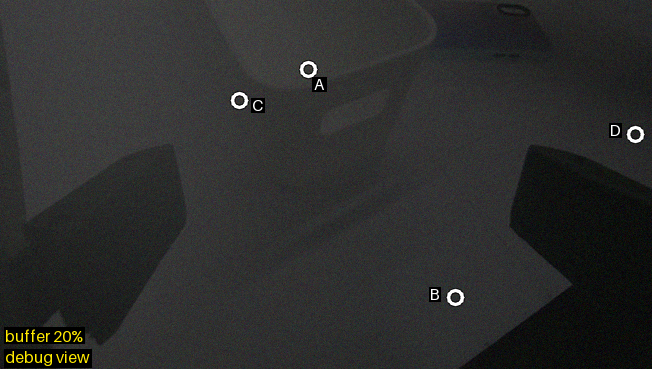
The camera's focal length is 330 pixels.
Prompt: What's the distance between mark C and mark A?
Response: 9.7 cm

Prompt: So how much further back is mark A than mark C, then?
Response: 7.8 cm

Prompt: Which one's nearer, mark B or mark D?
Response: mark B

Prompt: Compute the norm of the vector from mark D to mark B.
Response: 20.9 cm

